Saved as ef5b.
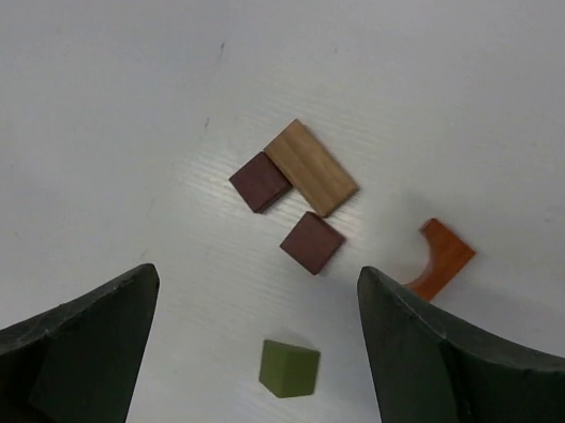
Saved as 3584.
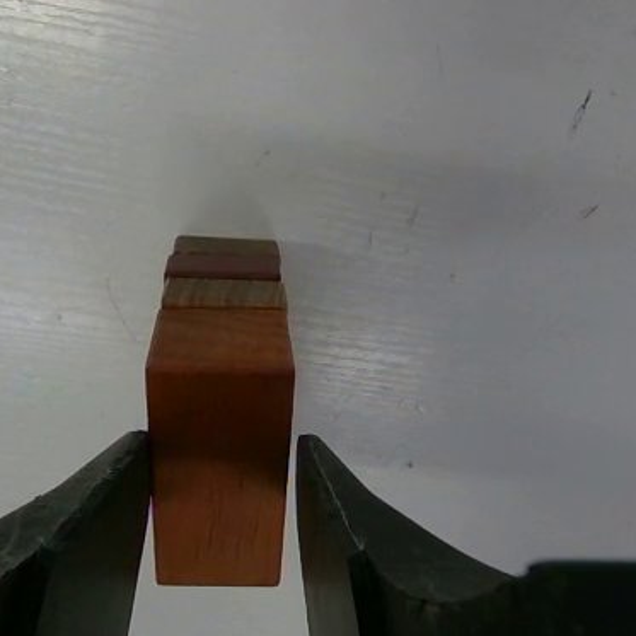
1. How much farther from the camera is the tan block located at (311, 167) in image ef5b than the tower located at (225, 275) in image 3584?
9.5 centimeters
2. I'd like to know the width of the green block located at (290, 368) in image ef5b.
3.7 centimeters
